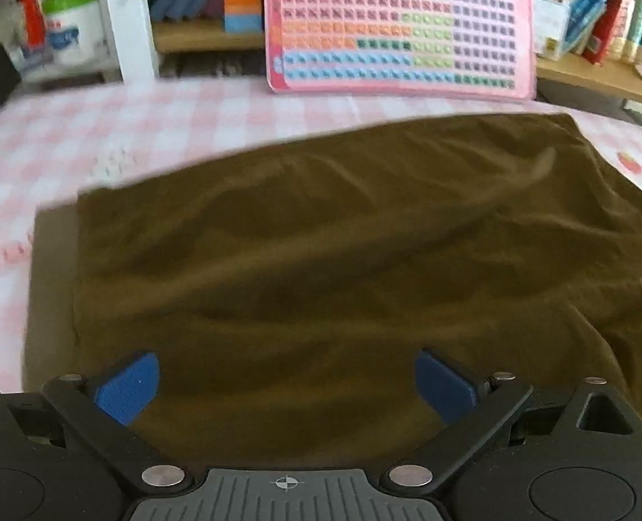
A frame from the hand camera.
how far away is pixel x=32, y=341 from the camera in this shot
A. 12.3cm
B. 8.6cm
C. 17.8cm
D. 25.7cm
C
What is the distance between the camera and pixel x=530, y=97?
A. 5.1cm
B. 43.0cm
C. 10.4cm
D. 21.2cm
B
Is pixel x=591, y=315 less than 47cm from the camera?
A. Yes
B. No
A
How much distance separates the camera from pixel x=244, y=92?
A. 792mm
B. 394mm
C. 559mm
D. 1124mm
B
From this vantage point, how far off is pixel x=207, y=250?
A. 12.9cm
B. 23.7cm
B
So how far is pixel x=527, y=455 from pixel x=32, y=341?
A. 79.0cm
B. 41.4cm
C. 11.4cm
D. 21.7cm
D
